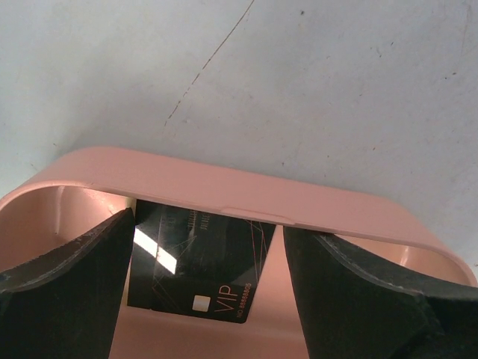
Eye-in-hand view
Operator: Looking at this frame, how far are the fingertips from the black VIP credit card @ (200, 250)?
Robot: 2 cm
